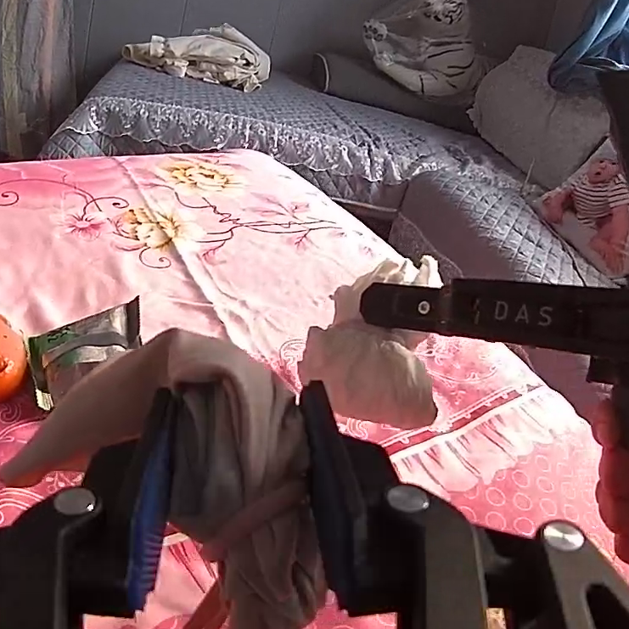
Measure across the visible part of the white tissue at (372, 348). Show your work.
True size ≈ 5.7 cm
Edges: (299, 360), (422, 341)
Size in pixels = √((422 − 299)² + (360 − 341)²) = 124 px
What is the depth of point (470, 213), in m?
1.151
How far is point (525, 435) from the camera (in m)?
0.340
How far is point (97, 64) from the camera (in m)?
2.095
